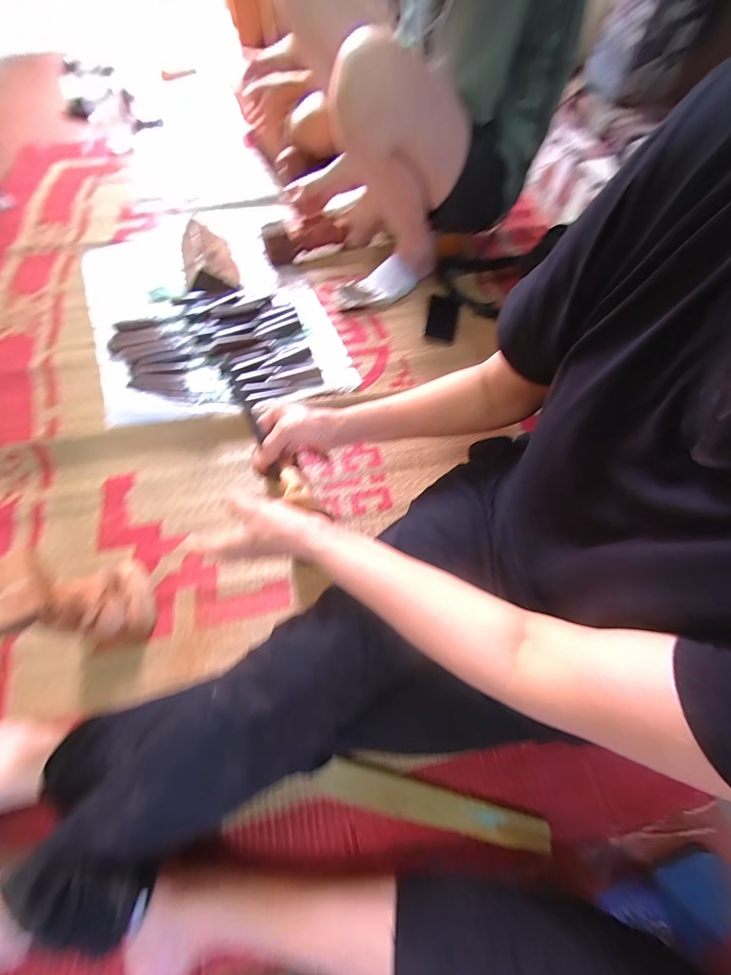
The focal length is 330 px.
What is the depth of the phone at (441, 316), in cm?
78.9
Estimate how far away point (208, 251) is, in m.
0.735
